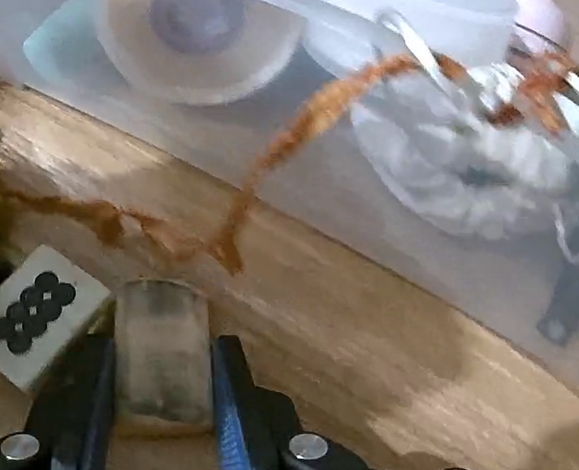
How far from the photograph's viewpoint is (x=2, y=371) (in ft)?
0.325

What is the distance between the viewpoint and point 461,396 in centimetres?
13.4

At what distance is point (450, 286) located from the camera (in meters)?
0.141

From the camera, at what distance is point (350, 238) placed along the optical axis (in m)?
0.147

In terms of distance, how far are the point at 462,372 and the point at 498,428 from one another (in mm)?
21

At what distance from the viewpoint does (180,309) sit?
12.1cm

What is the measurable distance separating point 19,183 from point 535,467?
0.184 m

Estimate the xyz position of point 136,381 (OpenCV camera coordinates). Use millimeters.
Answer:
(-34, 34, 107)

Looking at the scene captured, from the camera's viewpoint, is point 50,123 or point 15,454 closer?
point 15,454

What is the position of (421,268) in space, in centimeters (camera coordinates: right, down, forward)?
(3.9, 1.0, 14.2)

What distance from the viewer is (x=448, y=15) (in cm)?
11.7

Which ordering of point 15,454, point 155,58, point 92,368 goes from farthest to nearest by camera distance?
1. point 155,58
2. point 92,368
3. point 15,454

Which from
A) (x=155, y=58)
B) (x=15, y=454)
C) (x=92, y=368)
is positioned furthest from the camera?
(x=155, y=58)

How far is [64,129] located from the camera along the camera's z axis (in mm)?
155

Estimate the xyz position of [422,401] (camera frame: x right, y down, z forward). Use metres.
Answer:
(0.039, 0.045, 0.131)

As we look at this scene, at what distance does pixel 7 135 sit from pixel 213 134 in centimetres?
7.5

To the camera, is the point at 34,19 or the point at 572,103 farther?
the point at 34,19

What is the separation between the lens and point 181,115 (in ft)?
0.461

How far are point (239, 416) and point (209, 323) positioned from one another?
45mm

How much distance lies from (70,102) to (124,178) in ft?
0.124

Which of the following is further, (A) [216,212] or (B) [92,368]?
(A) [216,212]

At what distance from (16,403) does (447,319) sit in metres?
0.123

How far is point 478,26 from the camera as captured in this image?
0.380ft
